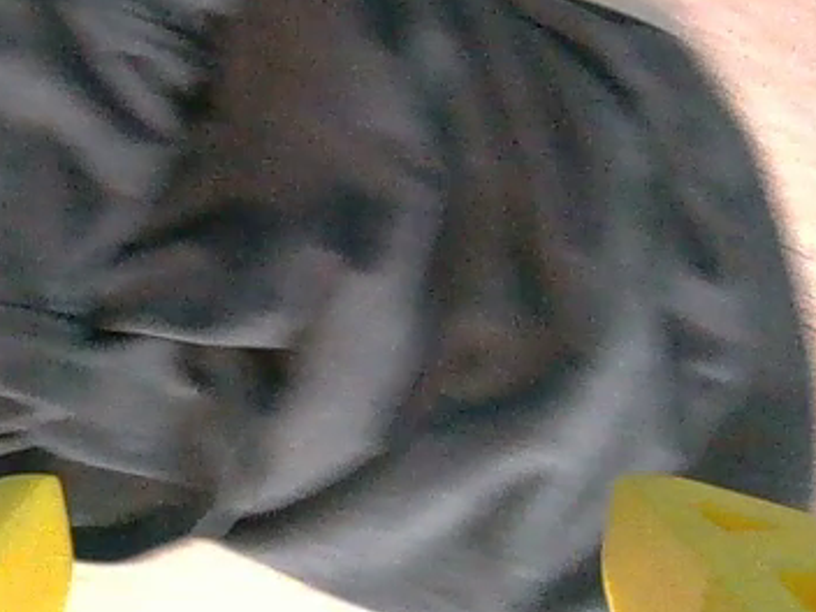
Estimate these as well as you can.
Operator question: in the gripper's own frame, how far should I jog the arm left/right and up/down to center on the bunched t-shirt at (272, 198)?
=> 1.6 cm to the left, 4.2 cm down.
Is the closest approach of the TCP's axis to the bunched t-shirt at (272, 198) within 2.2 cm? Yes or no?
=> no
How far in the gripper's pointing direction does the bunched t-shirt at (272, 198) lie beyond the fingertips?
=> 15.4 cm.
